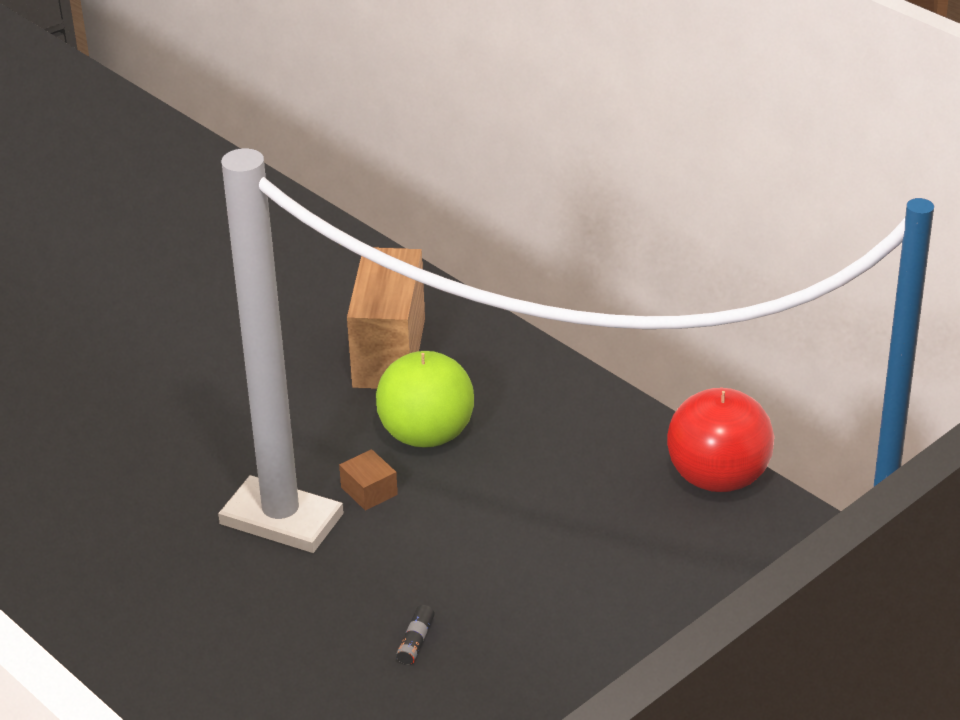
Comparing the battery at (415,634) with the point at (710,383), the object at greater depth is the point at (710,383).
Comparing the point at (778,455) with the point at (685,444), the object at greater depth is the point at (778,455).
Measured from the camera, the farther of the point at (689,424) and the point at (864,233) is the point at (864,233).
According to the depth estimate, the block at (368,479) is 1.71m from the camera.
